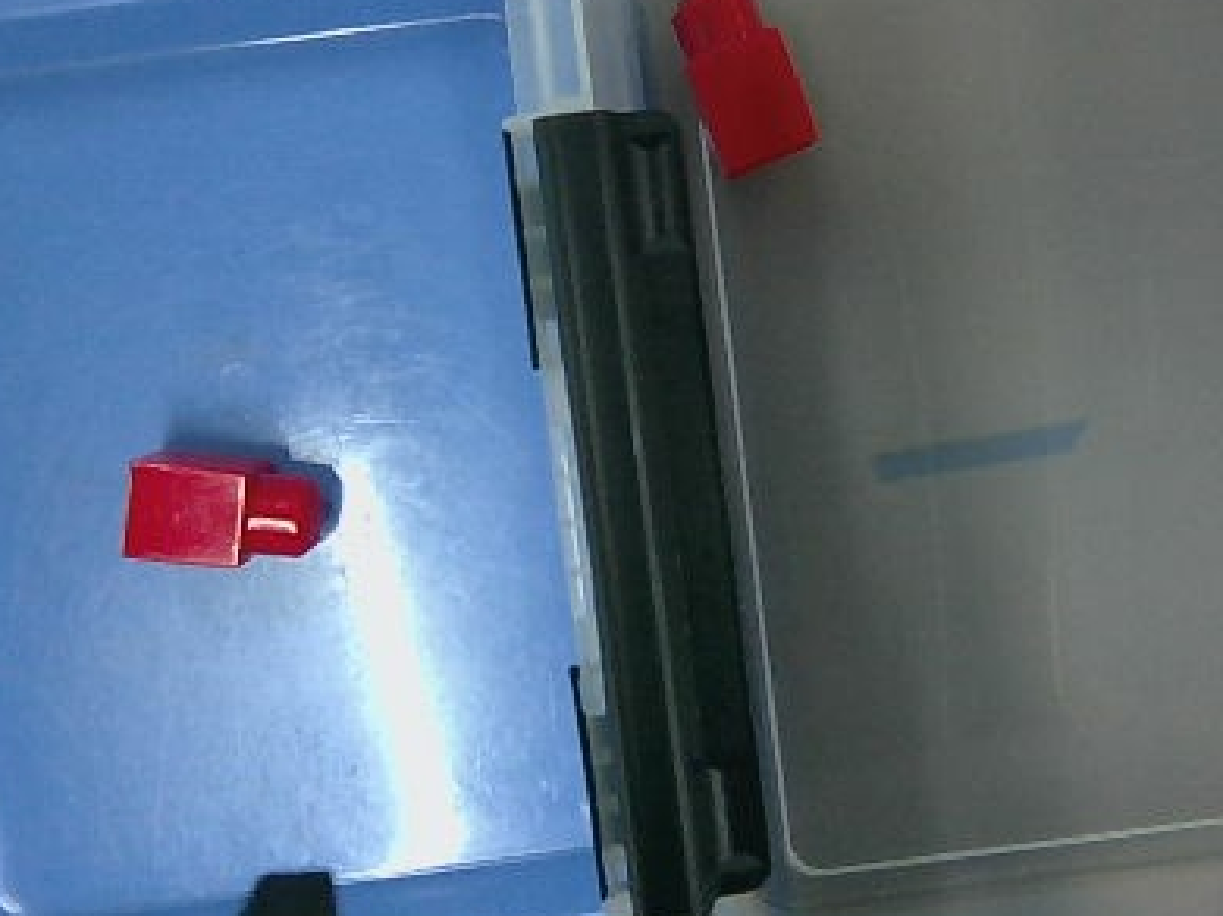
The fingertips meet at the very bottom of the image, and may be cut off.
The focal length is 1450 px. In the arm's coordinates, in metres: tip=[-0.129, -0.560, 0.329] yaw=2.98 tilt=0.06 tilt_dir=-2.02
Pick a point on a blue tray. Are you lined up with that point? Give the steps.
Blue tray: pixel (101, 214)
Where the gripper would land: (723, 580)
Gap right in the picture ≈ -0.197 m
Gap up in the picture ≈ 0.091 m
Picture right, in the arm's axes = (cos(yaw), sin(yaw)) = (cos(2.98), sin(2.98)) = (-0.987, 0.161)
Picture up, in the arm's axes = (-sin(yaw), cos(yaw)) = (-0.161, -0.987)
Move = gap right × picture right + gap up × picture up = -0.197 × (-0.987, 0.161) + 0.091 × (-0.161, -0.987) = (0.180, -0.122) m
Goal = tip + move = (-0.129, -0.560) + (0.180, -0.122) = (0.051, -0.682) m
Length of the move = √(0.180² + (-0.122)²) = 0.217 m
Lined up (within 0.02 m)? 0.217 ≥ 0.02, so no
